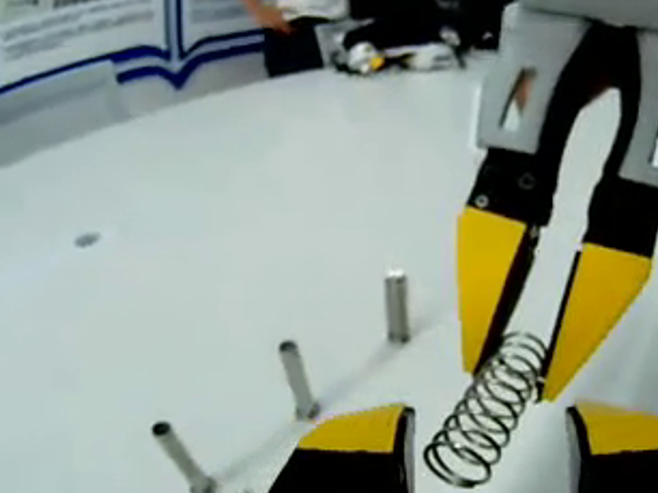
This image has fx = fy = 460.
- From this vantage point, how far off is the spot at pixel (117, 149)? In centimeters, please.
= 83.9
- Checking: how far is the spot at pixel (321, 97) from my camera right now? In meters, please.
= 1.033
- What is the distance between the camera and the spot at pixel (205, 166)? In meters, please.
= 0.695
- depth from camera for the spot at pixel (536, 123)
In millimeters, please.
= 128
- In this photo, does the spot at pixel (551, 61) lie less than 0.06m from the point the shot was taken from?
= no
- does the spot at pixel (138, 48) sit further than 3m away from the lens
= no
